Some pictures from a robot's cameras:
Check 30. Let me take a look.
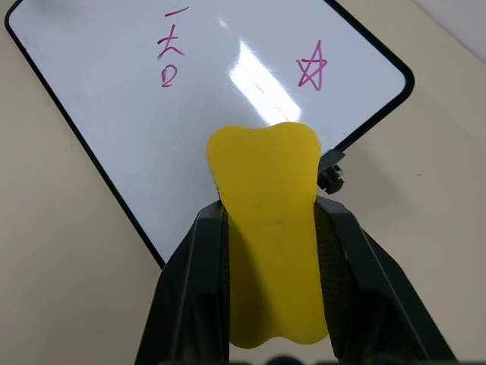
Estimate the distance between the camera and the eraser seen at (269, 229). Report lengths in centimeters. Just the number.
8.9
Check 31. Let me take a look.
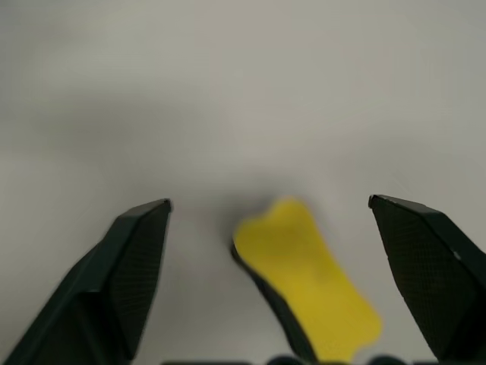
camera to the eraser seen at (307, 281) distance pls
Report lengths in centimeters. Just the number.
13.3
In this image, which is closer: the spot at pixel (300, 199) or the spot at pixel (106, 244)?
spot at pixel (106, 244)
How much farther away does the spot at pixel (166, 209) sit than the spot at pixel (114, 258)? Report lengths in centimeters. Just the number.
3.4
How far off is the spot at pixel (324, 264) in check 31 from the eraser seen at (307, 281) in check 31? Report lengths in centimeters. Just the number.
1.1
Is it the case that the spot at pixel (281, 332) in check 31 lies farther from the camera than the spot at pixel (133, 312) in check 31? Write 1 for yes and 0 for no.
1
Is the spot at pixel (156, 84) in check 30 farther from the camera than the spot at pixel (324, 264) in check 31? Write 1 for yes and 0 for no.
1
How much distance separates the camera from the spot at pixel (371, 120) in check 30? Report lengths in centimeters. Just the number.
17.9
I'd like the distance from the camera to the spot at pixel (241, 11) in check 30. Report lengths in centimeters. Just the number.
20.3
